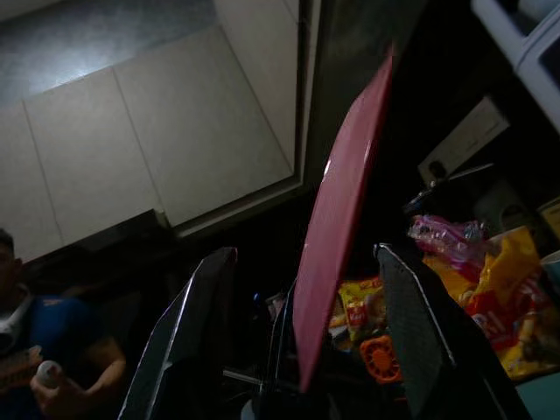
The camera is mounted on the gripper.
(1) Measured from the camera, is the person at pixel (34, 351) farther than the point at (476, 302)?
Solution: Yes
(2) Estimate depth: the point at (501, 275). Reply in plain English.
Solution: Somewhere near 41.2 cm.
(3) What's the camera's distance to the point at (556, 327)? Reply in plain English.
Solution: Roughly 38.5 cm.
